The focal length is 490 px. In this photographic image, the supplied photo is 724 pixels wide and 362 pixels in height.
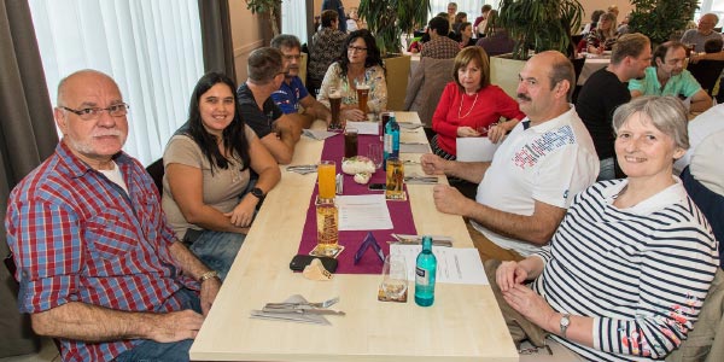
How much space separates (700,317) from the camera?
4.29ft

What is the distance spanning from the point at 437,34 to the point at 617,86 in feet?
9.40

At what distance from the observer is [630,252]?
1.38 metres

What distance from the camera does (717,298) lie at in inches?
50.6

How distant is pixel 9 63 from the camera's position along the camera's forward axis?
1.85 meters

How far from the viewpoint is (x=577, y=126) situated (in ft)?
6.68

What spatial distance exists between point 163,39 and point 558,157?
9.26 feet

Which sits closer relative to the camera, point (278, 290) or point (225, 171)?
point (278, 290)

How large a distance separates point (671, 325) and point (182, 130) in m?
1.92

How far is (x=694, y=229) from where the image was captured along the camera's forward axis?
4.17ft

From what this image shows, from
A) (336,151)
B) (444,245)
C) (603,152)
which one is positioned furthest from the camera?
(603,152)

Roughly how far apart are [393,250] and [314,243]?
28 centimetres

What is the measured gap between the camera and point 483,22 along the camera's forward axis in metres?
8.77

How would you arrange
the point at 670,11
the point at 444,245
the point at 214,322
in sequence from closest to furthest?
the point at 214,322 < the point at 444,245 < the point at 670,11

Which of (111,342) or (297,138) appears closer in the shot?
(111,342)

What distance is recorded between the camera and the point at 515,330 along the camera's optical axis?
1.54m

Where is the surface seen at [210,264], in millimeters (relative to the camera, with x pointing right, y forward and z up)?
(-655, 2117, -363)

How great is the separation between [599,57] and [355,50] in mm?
4467

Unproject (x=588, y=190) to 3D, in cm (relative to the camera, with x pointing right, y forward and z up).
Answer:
(76, 164, -3)

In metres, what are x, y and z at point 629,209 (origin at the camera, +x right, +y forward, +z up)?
(0.78, 1.43, -0.08)

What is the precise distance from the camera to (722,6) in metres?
11.6

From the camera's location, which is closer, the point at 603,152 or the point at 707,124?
the point at 707,124

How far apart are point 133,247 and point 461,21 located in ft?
25.3
